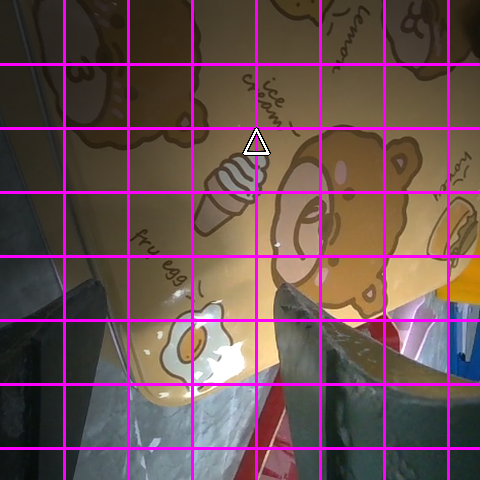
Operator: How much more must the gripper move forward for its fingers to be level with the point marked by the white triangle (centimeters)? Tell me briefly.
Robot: 4 centimeters ahead.
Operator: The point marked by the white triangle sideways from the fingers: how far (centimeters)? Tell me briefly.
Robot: 2 centimeters right, approximately.
